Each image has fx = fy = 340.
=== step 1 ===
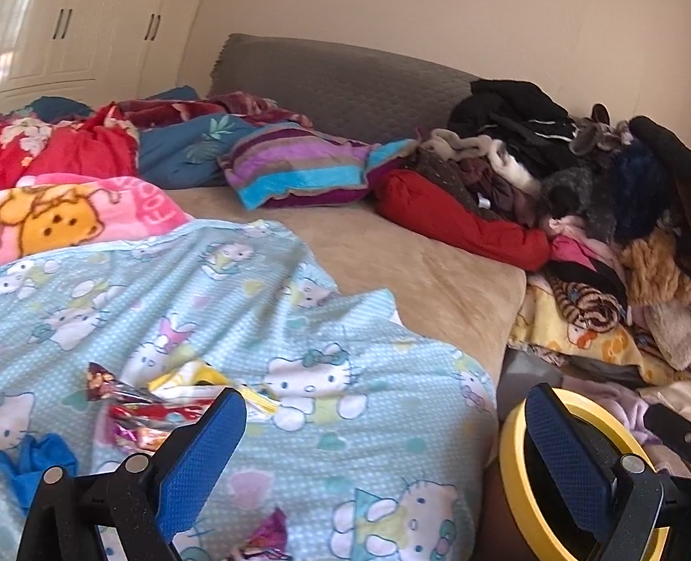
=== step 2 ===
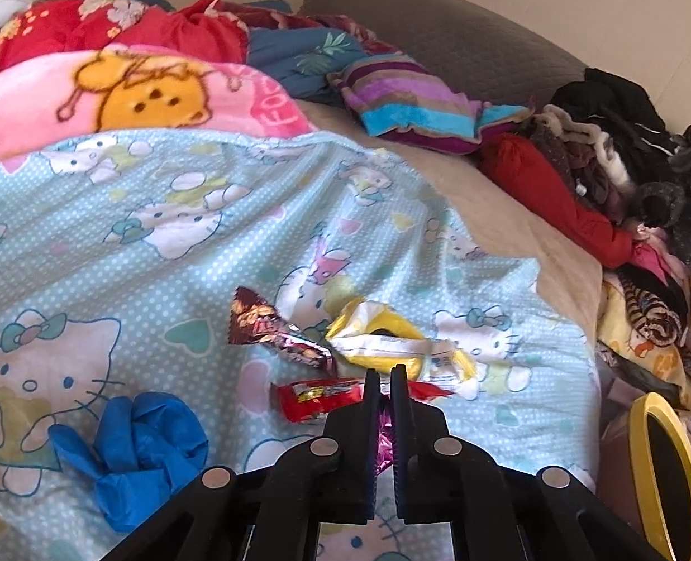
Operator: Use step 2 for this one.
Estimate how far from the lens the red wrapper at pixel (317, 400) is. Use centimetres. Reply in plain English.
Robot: Its depth is about 18.3 centimeters.
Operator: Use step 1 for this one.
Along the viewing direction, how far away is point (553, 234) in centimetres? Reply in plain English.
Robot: 86.1 centimeters or so.
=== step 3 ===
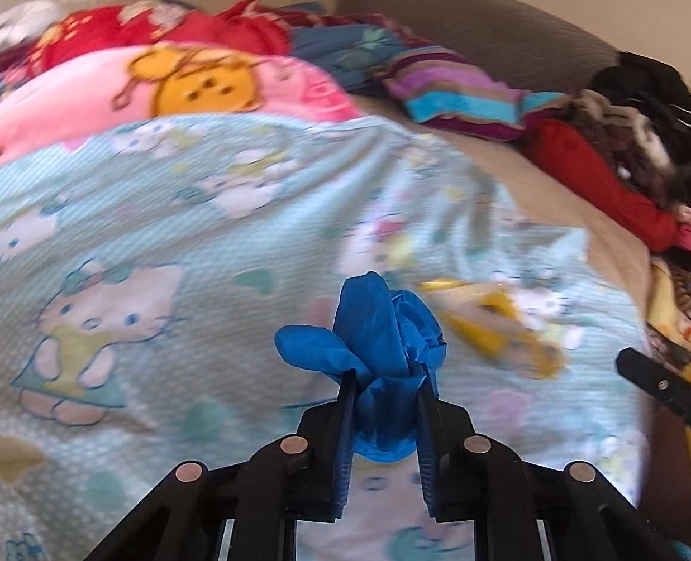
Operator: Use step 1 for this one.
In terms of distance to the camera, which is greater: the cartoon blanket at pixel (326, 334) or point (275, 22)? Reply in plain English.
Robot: Point (275, 22), by depth.
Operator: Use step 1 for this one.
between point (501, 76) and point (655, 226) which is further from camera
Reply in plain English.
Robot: Point (501, 76), by depth.
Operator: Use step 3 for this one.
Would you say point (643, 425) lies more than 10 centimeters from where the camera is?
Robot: Yes.
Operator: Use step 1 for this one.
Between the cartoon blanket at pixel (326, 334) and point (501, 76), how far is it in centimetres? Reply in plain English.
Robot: My estimate is 164.9 centimeters.
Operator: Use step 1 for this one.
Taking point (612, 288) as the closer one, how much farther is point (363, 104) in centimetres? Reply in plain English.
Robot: Point (363, 104) is farther by 77.1 centimeters.
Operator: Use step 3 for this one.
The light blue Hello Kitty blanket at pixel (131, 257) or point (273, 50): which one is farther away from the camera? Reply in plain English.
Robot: Point (273, 50) sits farther back.
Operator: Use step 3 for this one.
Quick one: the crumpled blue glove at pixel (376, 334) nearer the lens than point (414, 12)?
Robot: Yes.
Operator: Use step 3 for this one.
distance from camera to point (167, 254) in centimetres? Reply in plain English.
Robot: 20.7 centimeters, roughly.
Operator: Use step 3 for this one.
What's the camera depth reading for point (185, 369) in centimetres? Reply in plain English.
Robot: Approximately 16.0 centimeters.
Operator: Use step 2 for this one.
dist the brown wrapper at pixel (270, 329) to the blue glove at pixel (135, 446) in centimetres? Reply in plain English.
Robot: Straight line: 9.6 centimeters.
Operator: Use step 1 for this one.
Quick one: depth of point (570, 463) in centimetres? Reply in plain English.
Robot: Maybe 6.7 centimeters.
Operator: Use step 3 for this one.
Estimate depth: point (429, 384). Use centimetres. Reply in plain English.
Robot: Roughly 10.1 centimeters from the viewpoint.
